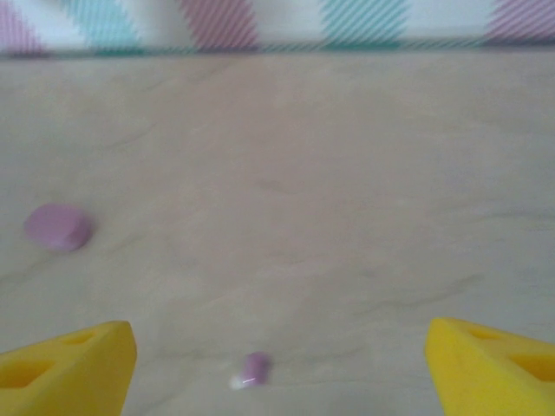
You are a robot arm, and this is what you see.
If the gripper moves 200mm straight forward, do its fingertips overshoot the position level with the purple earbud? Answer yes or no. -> yes
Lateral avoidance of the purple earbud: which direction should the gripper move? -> right
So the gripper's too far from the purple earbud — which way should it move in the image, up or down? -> down
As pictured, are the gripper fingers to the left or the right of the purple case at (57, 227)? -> right
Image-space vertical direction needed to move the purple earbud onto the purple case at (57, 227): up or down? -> up
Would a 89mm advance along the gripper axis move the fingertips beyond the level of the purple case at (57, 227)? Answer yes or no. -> no
